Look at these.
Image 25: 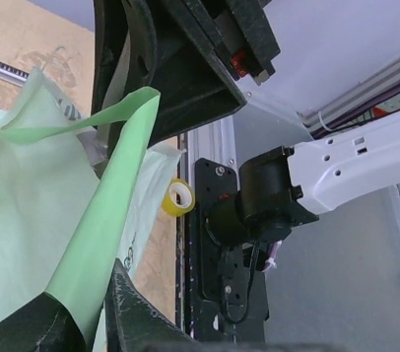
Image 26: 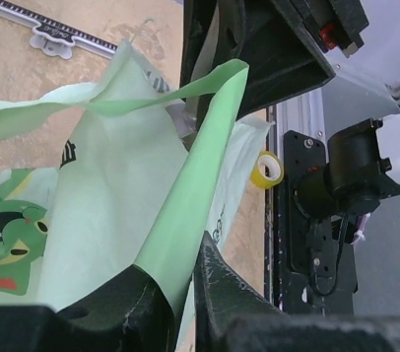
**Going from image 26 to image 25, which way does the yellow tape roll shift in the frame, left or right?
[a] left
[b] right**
[a] left

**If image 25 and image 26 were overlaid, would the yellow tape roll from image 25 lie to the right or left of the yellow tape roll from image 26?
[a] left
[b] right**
[a] left

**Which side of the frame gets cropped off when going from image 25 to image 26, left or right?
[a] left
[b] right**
[b] right

